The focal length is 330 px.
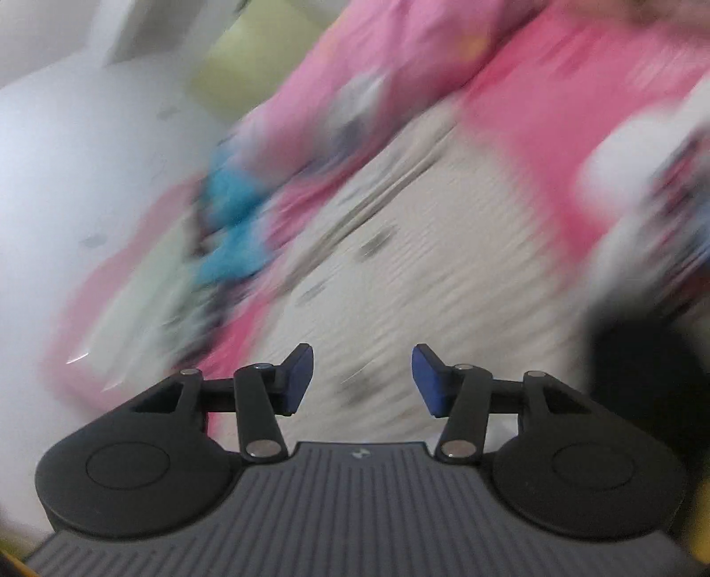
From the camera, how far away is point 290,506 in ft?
0.14

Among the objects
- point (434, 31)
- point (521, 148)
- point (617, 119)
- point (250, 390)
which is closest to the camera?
point (250, 390)

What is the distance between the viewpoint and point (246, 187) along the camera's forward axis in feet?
3.60

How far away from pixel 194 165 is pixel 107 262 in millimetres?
947

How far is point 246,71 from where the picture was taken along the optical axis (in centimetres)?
203.7

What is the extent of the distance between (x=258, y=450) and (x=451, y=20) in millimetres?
703

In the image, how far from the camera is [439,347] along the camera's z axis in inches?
9.07

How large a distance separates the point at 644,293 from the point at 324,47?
0.74 meters

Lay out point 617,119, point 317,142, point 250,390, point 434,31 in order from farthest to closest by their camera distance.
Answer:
1. point 317,142
2. point 434,31
3. point 617,119
4. point 250,390

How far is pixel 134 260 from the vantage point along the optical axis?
1.34 meters

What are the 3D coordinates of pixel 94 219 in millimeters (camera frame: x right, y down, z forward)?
(-1363, -296, 1269)

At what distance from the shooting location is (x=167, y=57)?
2119mm

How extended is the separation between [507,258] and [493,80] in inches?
17.16

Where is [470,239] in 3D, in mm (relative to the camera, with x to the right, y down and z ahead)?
(95, -32, 275)

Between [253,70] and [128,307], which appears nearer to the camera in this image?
[128,307]

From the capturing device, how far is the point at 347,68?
55.9 cm

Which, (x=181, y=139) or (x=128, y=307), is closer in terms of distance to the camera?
(x=128, y=307)

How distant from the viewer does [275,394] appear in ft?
0.29

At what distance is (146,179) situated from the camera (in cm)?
160.0

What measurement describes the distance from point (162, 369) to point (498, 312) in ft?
4.53

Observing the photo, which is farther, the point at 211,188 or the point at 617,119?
the point at 211,188

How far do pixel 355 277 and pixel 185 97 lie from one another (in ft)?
8.67

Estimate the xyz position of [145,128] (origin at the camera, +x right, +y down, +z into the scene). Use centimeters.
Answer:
(-145.7, -100.5, 172.7)
